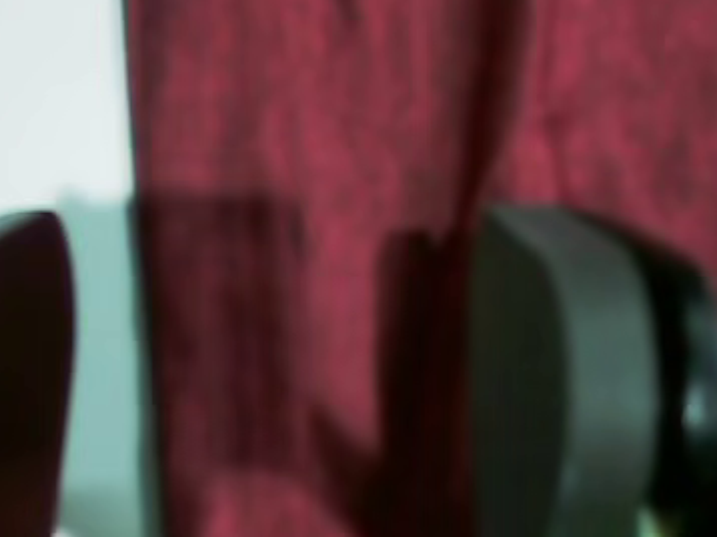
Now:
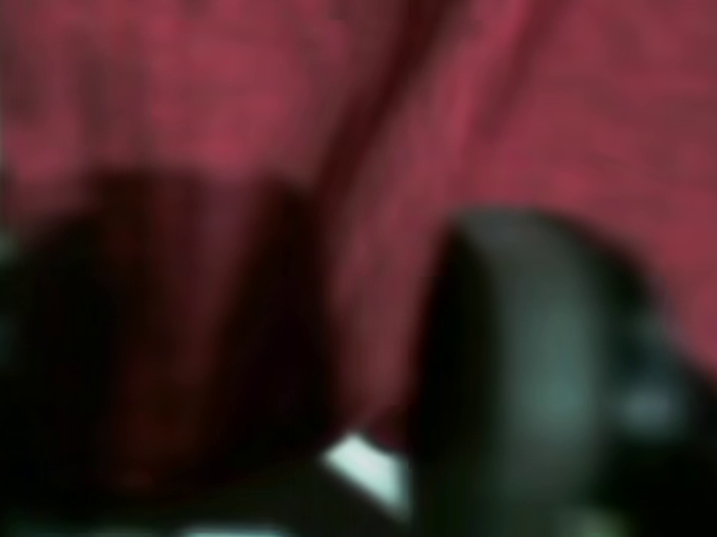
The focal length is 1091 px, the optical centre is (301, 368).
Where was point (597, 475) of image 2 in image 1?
on the gripper
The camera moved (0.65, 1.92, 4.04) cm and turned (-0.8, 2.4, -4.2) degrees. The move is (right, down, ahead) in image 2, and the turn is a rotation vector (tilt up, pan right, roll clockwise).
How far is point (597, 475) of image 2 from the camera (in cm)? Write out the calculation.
Match in image 1: it moves with the camera, so can't triangulate
Depth ≈ 8.2 cm
